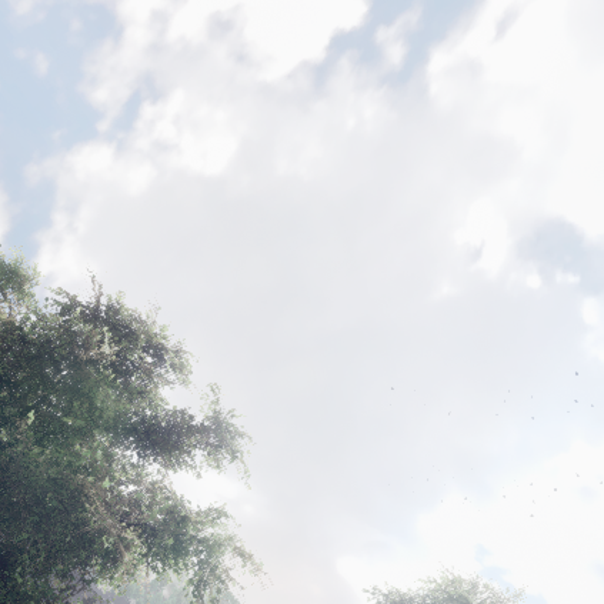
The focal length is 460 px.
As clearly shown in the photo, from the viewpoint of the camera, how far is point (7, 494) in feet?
15.2

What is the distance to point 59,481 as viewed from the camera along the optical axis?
186 inches

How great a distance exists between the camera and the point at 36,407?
6.56m

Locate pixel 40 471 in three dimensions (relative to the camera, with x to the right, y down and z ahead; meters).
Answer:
(-2.71, 1.79, 4.28)

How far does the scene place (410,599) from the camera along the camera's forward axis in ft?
26.5

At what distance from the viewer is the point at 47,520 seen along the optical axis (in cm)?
448

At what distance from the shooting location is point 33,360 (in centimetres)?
625

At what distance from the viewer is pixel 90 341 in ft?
19.4

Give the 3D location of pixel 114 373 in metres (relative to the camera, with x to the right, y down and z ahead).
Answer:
(-3.01, 1.20, 6.90)

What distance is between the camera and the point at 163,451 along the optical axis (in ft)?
25.7

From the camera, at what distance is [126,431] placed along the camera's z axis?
6.62 m

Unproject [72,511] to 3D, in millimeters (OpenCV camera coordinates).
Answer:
(-2554, 2361, 4586)
